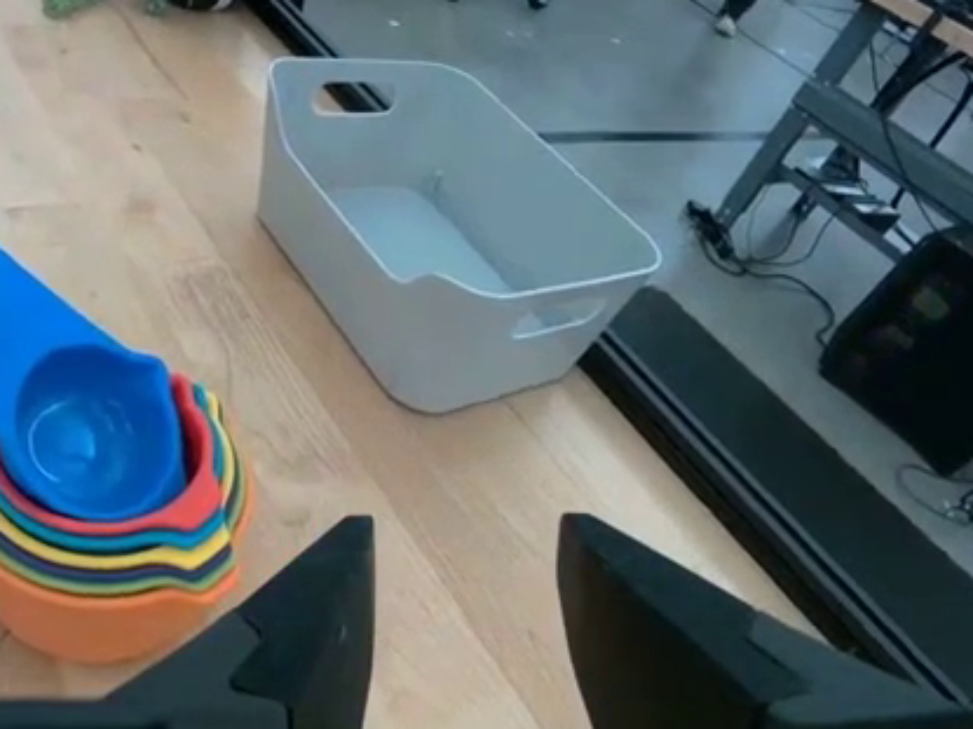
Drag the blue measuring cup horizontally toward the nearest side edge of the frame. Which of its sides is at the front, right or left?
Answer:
left
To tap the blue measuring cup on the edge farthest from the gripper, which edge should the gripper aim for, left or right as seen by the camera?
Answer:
left
